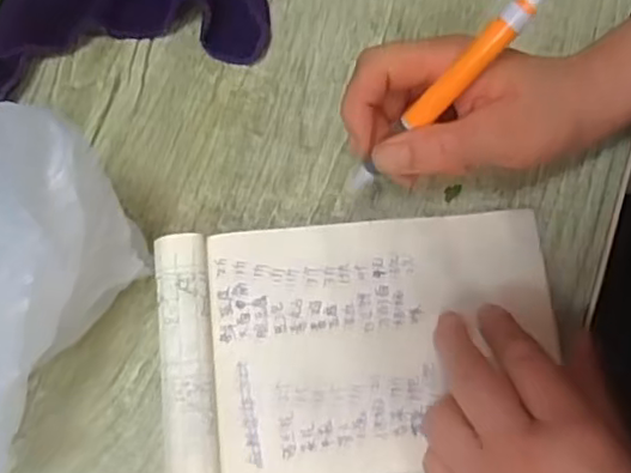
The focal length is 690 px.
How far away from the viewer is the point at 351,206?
0.38 metres

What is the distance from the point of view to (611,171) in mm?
373

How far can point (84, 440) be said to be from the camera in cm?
36.1

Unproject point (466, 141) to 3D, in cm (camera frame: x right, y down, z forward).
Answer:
(6.9, -4.3, 31.0)

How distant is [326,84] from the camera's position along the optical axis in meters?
0.41

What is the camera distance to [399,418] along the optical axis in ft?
1.11

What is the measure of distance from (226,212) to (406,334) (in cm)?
12.1

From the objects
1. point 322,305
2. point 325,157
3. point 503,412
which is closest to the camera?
point 503,412

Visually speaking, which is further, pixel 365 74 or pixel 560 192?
pixel 560 192

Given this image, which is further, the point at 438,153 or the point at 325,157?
the point at 325,157

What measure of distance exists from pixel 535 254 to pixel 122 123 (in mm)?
248

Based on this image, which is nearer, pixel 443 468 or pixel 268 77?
pixel 443 468

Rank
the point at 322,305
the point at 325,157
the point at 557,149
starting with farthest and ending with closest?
1. the point at 325,157
2. the point at 322,305
3. the point at 557,149

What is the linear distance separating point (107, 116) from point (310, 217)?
5.37 inches

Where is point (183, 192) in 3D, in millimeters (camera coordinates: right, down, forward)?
(-74, -25, 396)

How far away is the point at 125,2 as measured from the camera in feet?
1.41

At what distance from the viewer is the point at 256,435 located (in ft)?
1.09

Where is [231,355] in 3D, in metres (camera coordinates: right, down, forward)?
(-0.041, 0.059, 0.344)

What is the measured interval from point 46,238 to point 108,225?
56 mm

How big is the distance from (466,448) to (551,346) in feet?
0.24

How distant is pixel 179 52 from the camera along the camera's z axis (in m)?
0.42

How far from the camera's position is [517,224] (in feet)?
1.19

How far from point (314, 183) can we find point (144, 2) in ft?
0.51
